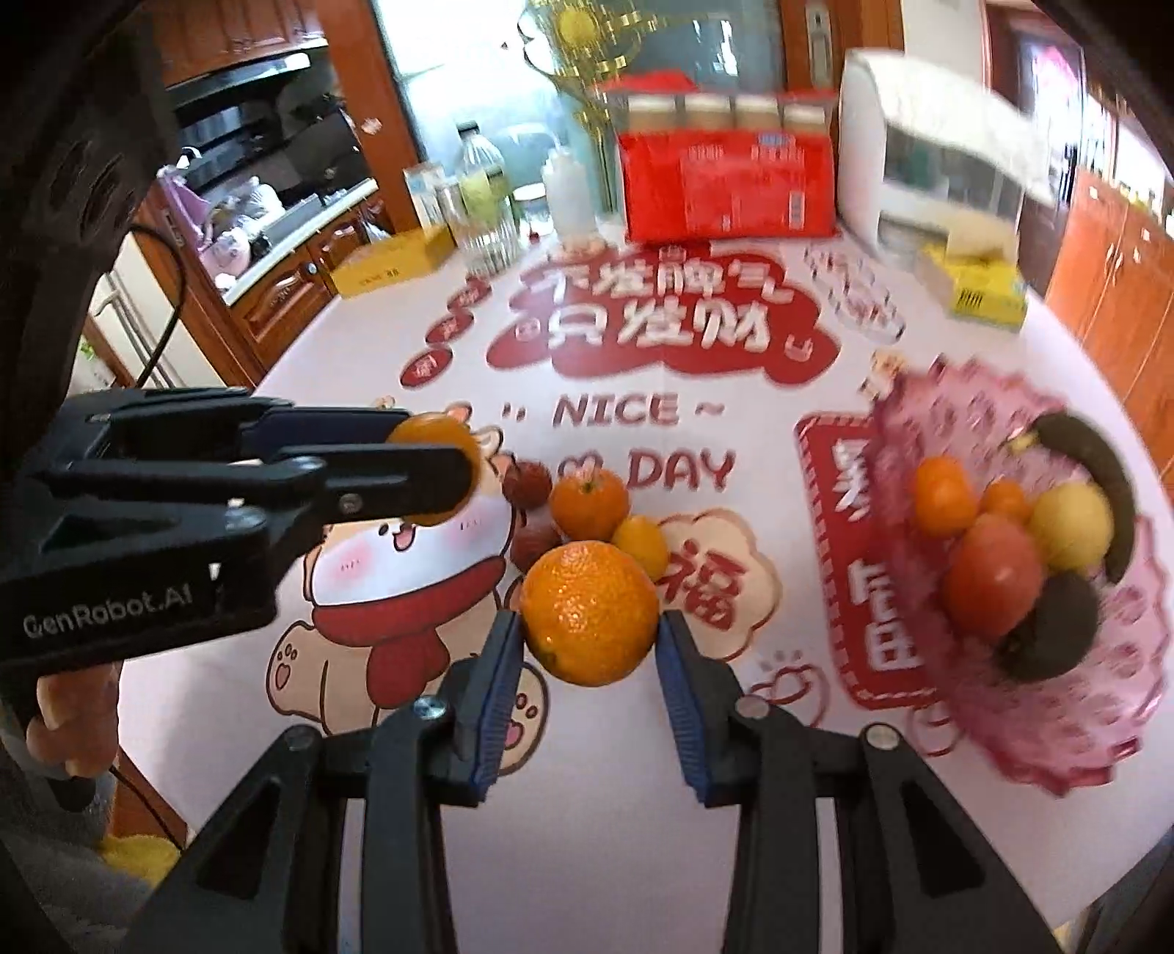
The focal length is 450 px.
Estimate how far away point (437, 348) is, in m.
0.43
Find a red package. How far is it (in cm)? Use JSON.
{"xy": [690, 183], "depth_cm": 41.6}
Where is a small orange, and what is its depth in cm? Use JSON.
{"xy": [588, 601], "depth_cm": 10.9}
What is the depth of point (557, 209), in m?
0.53
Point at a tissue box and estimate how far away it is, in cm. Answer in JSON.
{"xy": [413, 253], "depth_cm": 53.6}
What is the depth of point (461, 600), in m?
0.26
